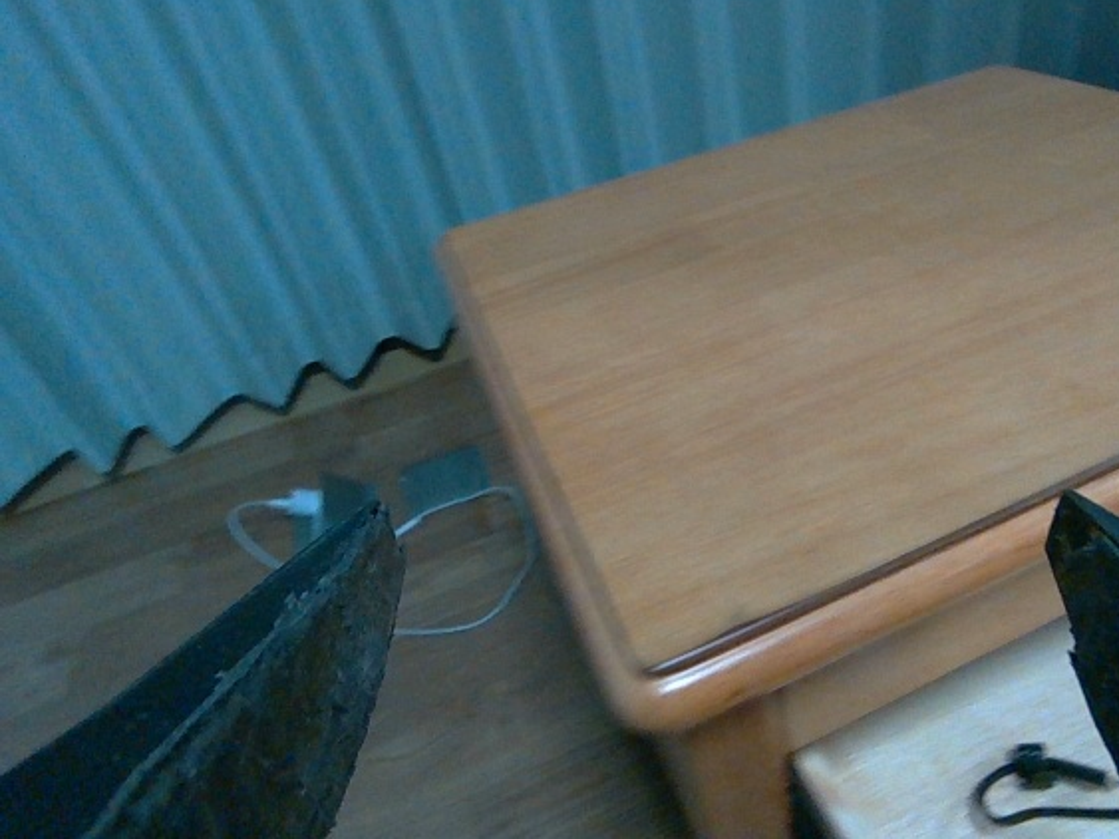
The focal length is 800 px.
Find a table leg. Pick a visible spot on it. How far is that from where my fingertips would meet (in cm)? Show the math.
Where the fingertips would meet: at (716, 517), depth ≈ 10.2 cm
Table leg: at (726, 764), depth ≈ 29.8 cm
Forward = object depth − fingertip depth = 29.8 − 10.2 = 19.6 cm
Right of the fingertips ≈ 2.4 cm
Down from the fingertips ≈ 12.9 cm
Distance = √(forward² + right² + down²) = √(19.6² + 2.4² + 12.9²) = 23.6 cm
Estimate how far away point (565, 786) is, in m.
0.781
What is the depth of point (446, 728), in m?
0.858
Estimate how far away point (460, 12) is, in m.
1.211
